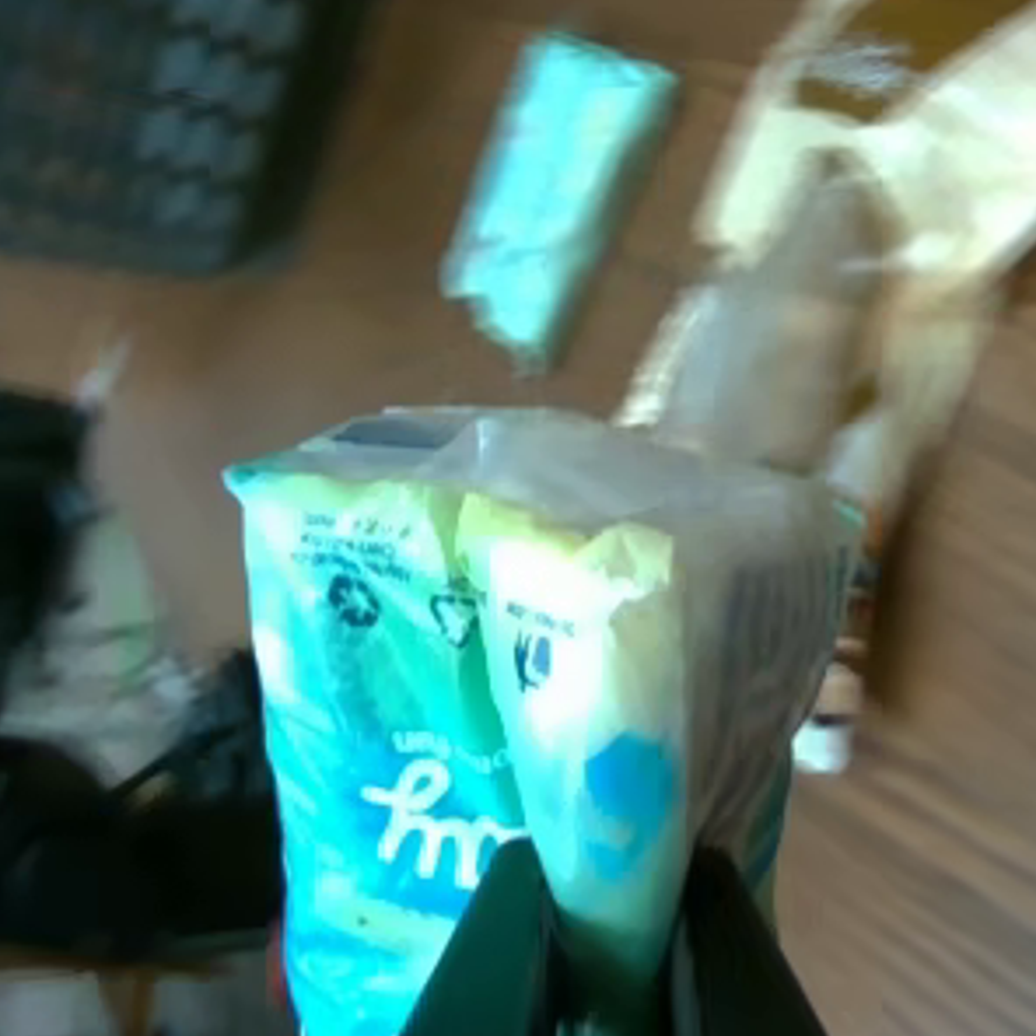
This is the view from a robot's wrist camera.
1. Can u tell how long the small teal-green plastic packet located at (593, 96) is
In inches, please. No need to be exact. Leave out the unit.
5
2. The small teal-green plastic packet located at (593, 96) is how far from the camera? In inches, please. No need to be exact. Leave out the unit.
17
